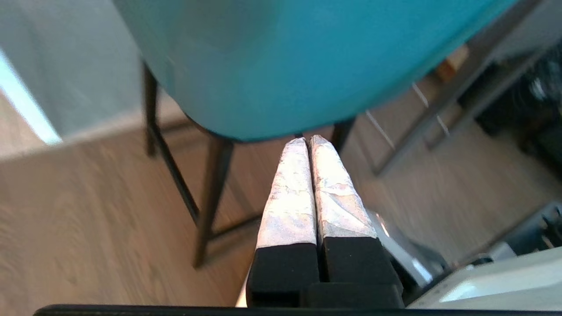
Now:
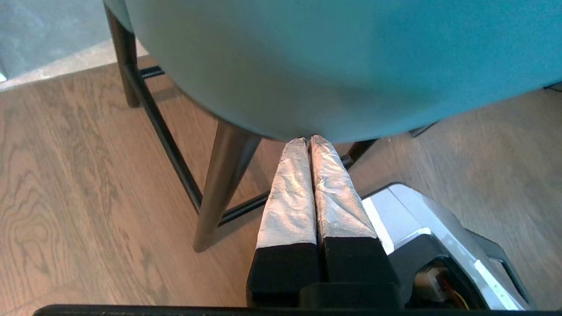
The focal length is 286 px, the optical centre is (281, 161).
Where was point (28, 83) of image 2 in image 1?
[75, 141]
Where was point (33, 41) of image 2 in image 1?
[80, 112]
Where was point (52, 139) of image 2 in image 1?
[87, 181]
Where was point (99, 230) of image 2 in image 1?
[118, 250]
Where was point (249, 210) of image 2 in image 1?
[238, 231]
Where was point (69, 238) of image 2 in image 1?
[94, 256]
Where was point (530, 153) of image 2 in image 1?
[483, 190]
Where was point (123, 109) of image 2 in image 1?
[142, 159]
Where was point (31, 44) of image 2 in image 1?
[79, 114]
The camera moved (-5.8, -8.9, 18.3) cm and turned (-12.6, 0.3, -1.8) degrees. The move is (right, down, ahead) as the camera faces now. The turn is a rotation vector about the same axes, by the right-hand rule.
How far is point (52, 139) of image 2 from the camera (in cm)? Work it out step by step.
Match in image 1: (87, 181)
Lens distortion: small
With the camera's turn undone = (87, 181) rotated by (12.6, -0.3, 1.8) degrees = (83, 111)
Parallax in x = 83 − 52 = 31 px
Pixels from centre = 83 − 281 = -198 px
Depth = (focal length × move right − pixels from centre × move ahead) / parallax = (286 × (-5.8) − (-198) × 18.3) / 31 = (-1658.8 − (-3623.4)) / 31 = 1964.6 / 31 = 63.4 cm
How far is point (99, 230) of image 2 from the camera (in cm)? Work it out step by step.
Match in image 1: (118, 250)
Lens distortion: small
With the camera's turn undone = (118, 250) rotated by (12.6, -0.3, 1.8) degrees = (121, 180)
Parallax in y = 180 − 230 = -50 px
Pixels from centre = 180 − 161 = 19 px
Depth = (focal length × move down − pixels from centre × move ahead) / parallax = (286 × (-8.9) − 19 × 18.3) / (-50) = (-2545.4 − 347.7) / (-50) = -2893.1 / (-50) = 57.9 cm
